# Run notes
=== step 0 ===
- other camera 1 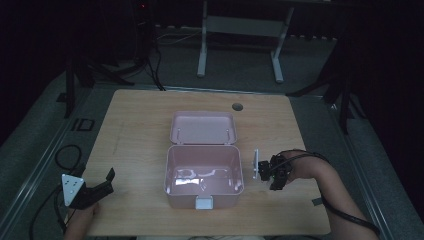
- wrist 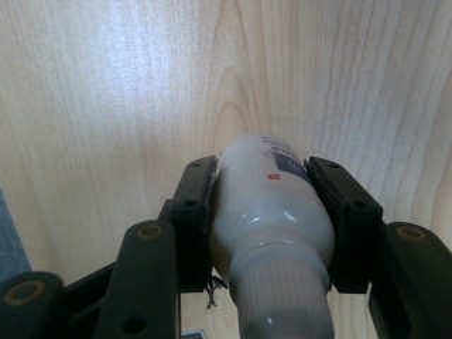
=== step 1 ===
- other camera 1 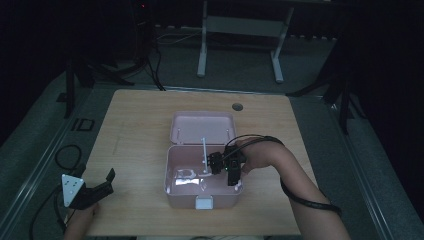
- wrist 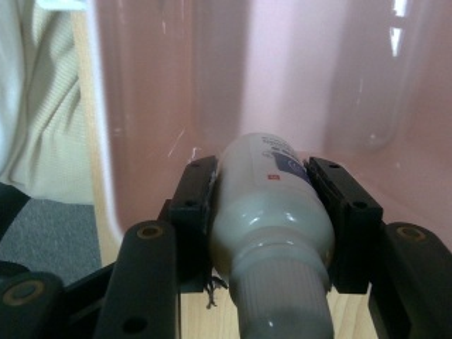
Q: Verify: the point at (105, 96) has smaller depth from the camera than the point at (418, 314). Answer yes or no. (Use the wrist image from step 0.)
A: No
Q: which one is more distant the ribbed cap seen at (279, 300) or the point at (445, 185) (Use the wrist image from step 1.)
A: The point at (445, 185)
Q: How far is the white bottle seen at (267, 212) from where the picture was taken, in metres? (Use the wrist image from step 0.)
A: Roughly 0.072 m
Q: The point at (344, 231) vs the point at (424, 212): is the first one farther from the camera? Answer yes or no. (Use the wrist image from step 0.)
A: No
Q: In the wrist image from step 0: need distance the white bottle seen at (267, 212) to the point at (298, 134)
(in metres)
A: Roughly 0.088 m
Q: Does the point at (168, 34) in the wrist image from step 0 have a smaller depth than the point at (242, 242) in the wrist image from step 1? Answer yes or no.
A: No
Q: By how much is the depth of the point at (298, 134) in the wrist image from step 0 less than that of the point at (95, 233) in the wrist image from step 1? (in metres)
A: 0.862 m
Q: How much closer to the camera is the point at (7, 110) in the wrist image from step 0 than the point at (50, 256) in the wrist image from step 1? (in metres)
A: 0.915 m
